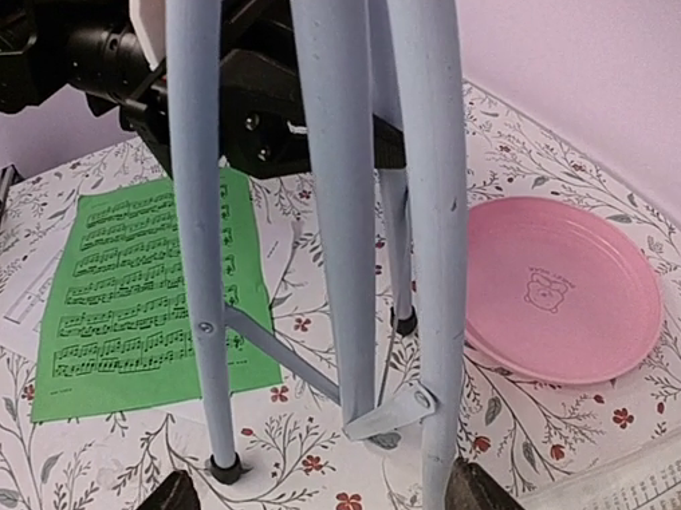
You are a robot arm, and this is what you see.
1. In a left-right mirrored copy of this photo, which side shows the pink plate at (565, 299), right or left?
Left
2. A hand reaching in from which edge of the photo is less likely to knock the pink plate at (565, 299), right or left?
Left
